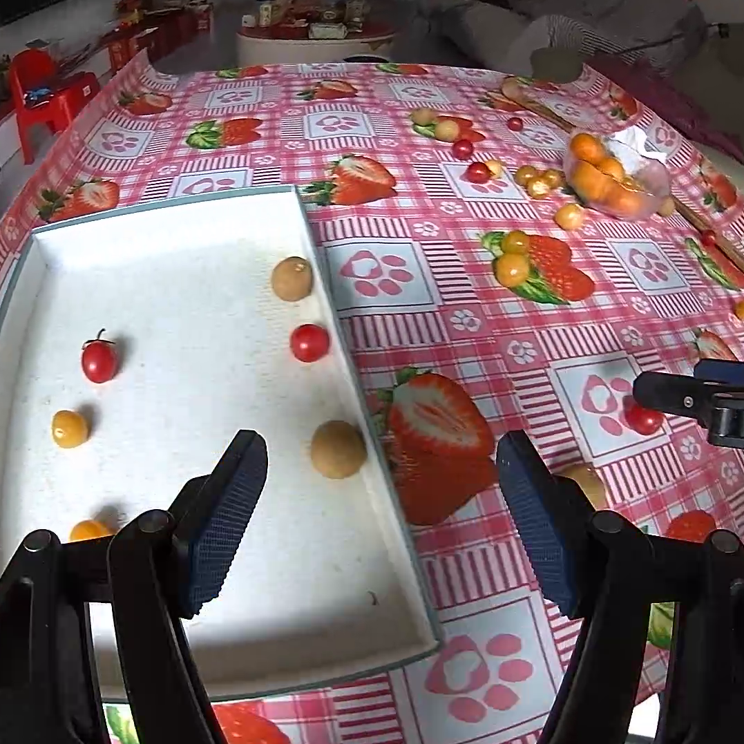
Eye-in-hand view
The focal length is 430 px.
Would you say the yellow fruit seen at x=68, y=425 or the orange fruit seen at x=590, y=182 is farther from the camera? Tell me briefly.
the orange fruit
Quick one: is the brown fruit seen at x=291, y=279 under 1 cm wide?
no
